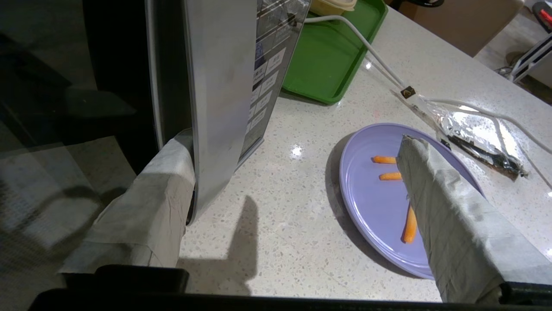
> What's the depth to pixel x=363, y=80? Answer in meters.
Somewhere near 0.444 meters.
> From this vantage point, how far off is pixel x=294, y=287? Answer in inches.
Close to 9.9 inches.
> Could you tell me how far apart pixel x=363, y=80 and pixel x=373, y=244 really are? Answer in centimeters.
Around 27.2 centimeters.
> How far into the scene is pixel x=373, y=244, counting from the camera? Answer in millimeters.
Around 275 millimeters.
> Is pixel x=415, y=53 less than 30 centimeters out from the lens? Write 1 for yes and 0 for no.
0
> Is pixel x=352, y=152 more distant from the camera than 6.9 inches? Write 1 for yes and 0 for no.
1
